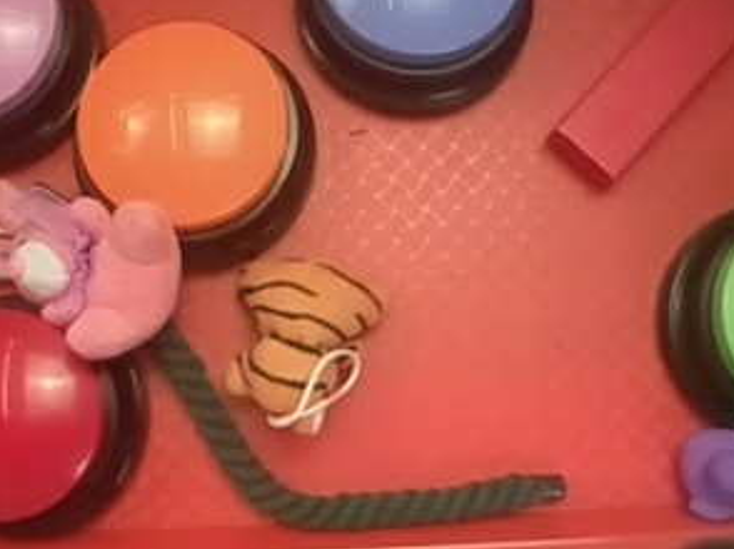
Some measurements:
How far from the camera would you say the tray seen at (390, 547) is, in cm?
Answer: 28.6cm
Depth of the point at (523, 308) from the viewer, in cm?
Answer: 30.9cm
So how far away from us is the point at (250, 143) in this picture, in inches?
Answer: 11.6in
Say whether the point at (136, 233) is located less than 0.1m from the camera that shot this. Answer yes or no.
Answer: no
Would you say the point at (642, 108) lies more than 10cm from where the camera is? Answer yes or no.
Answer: yes
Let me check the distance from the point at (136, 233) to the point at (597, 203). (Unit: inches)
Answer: 6.7in
